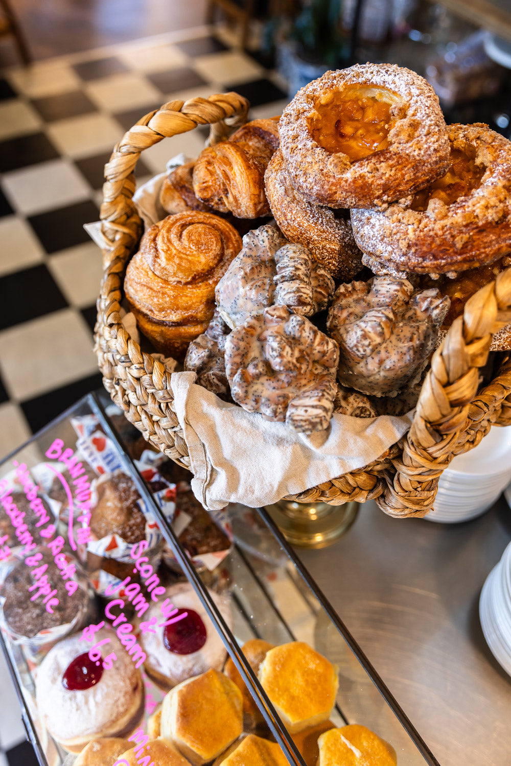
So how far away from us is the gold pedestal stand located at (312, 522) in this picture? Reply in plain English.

The distance between the camera and the gold pedestal stand located at (312, 522) comes out to 66.9 cm.

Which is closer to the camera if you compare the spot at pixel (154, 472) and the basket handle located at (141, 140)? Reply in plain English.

Of the spot at pixel (154, 472) and the basket handle located at (141, 140), the camera is closer to the basket handle located at (141, 140).

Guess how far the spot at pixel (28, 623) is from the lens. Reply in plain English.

The spot at pixel (28, 623) appears at a camera distance of 63.8 cm.

